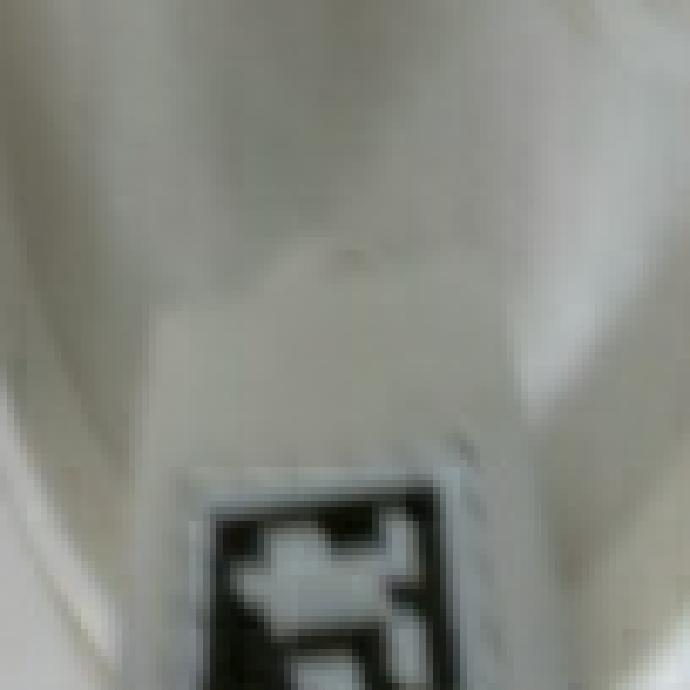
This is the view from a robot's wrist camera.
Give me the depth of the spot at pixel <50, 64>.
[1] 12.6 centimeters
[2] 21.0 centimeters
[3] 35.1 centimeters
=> 1
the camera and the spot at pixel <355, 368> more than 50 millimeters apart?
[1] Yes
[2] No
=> 1
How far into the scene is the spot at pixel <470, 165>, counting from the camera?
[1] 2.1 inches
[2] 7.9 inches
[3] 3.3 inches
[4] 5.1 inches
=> 4
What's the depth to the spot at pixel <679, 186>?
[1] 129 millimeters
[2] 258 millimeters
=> 1
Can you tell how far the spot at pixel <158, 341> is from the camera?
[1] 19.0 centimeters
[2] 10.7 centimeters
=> 2
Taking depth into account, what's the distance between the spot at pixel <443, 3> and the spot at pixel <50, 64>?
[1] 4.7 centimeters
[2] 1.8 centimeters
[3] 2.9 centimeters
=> 1
